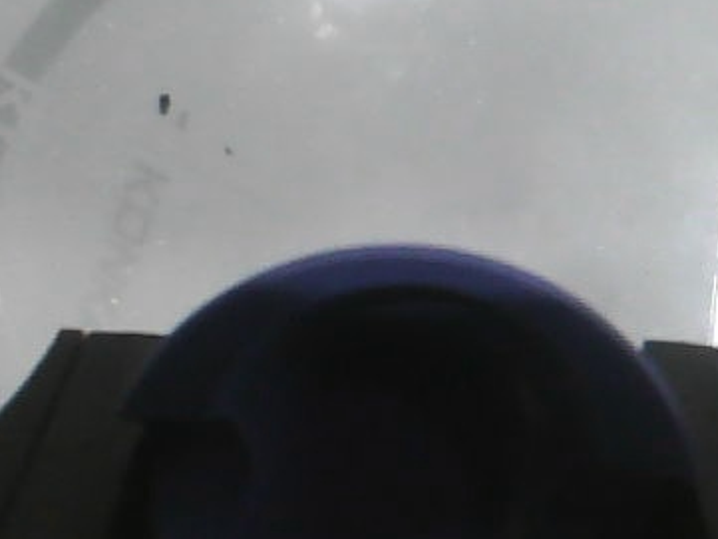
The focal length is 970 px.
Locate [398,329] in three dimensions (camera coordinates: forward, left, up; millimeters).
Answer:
(92, -4, -6)

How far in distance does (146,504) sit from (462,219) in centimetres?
8.6

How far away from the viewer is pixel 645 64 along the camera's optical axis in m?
0.153

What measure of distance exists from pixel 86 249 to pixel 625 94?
0.094 metres

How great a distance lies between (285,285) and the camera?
88 millimetres

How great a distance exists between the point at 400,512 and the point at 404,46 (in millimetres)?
83

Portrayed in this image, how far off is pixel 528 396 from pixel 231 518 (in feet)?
0.096

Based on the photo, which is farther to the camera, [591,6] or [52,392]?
[591,6]

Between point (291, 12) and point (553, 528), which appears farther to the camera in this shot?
point (291, 12)

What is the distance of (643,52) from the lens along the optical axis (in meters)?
0.153

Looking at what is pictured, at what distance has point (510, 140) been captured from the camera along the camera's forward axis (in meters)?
0.159

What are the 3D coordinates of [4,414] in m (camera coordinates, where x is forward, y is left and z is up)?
(0.093, 0.032, -0.013)

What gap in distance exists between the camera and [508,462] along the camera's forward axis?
0.306 feet

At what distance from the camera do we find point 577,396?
0.088 meters

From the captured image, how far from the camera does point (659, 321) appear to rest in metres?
0.167

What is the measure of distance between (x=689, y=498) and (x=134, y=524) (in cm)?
4.8

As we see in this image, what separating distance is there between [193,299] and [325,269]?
90mm

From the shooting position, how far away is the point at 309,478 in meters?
0.096

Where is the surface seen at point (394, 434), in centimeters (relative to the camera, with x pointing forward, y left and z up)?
(9.7, -0.4, -1.6)

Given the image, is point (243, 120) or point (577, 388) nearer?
point (577, 388)

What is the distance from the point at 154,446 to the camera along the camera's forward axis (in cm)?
9.3
